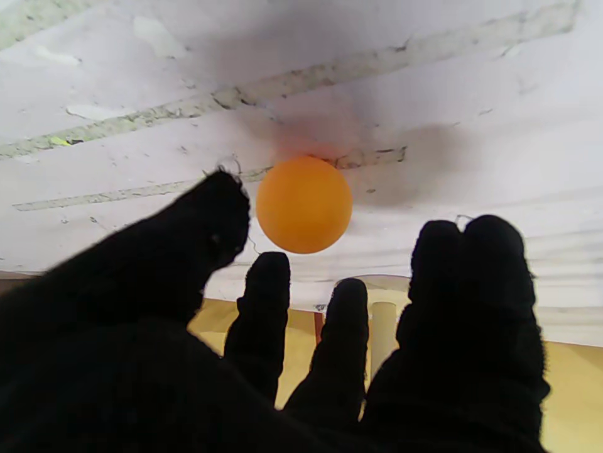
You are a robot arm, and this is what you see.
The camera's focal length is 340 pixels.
Tell me how far it is between the spot at pixel (350, 77) and the ping pong ball seen at (304, 205). -> Around 4.6 cm.
Give me the depth of the spot at pixel (24, 81). -> Around 12.5 cm.
How far is the spot at pixel (587, 329) from where the picture was taken? -> Around 35.8 cm.
Need the closer of the spot at pixel (350, 77) and the spot at pixel (598, 236) to the camera. -> The spot at pixel (350, 77).
Can you tell how far the ping pong ball seen at (304, 205) is from the camera? -> Around 12.9 cm.
What's the distance to the spot at pixel (280, 36) from the camera position? -> Around 9.9 cm.
